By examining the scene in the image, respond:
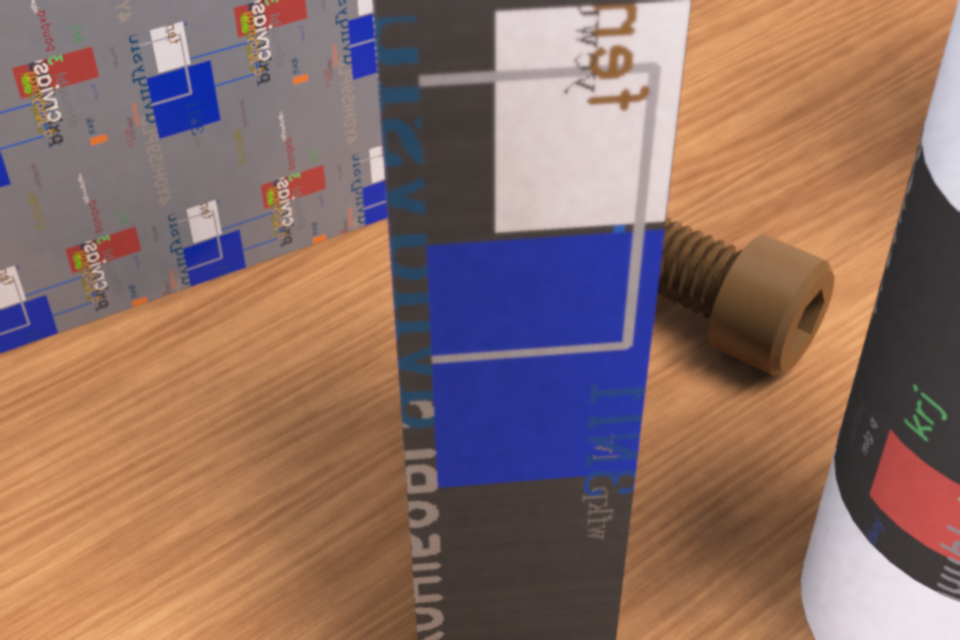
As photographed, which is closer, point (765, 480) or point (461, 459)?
point (461, 459)

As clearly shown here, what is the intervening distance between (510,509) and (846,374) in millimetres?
143

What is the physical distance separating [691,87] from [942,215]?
235mm

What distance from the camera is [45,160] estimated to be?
0.999 ft

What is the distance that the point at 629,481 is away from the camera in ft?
0.693

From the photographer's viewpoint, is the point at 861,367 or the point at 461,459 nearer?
the point at 461,459

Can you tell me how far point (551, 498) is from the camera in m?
0.212

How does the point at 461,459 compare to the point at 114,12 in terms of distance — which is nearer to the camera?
the point at 461,459

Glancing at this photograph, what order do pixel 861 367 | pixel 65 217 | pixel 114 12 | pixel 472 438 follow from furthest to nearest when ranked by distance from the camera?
pixel 65 217, pixel 114 12, pixel 861 367, pixel 472 438

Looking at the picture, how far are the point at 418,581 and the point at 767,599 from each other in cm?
9.0

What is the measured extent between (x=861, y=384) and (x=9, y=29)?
0.192 metres

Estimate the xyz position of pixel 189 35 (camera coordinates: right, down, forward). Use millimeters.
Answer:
(-68, -67, 303)

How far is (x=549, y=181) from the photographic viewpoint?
0.550 feet

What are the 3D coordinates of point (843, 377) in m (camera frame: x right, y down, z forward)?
(0.091, 0.014, 0.325)

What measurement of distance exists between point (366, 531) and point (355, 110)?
0.115 metres

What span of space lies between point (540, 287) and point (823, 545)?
11.1cm

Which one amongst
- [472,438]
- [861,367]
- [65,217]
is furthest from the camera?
[65,217]

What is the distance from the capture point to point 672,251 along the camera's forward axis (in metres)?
0.327

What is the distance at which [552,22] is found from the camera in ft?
0.497

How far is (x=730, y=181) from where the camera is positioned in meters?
0.384

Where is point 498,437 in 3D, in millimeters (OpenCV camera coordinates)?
(3, 18, 201)

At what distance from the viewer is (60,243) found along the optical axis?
320mm

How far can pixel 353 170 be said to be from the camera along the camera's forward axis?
13.92 inches
